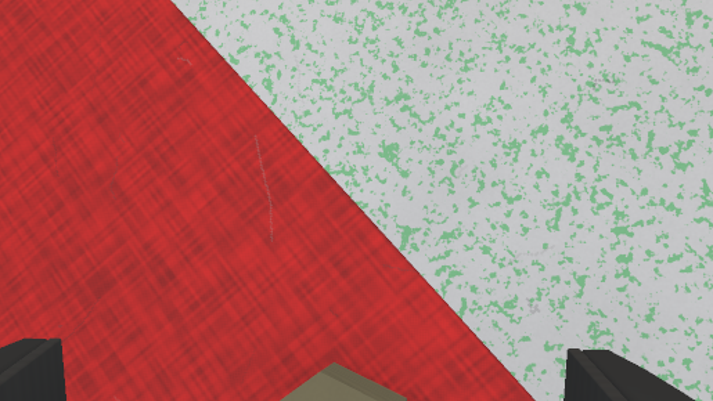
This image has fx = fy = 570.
* **sideways alignment to the spot at pixel 13,268:** 3.3 inches to the left
* **EE vertical move in image to aim at the spot at pixel 634,203:** Up
* **the nut forward distance from tips along the approach axis:** 0.2 inches
* **TCP lateral offset to the nut:** 0.2 inches to the right
* **fingertips to the spot at pixel 13,268 along approach axis:** 1.6 inches
* **distance from fingertips to the spot at pixel 259,174:** 2.2 inches
* **left/right shift for the spot at pixel 634,203:** 2.8 inches to the right
